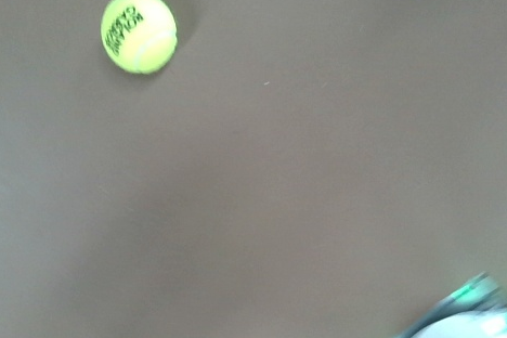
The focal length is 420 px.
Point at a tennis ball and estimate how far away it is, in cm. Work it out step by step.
Location: (138, 23)
Endpoints: (101, 31), (176, 31)
Size in the image = 176 - 101 = 75 px
True size ~ 6.5 cm
Depth = focal length * true size / size in the image = 420 * 6.5 / 75 = 36.4 cm
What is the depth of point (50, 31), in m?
0.405
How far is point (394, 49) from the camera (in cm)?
44.0
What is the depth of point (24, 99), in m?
0.430
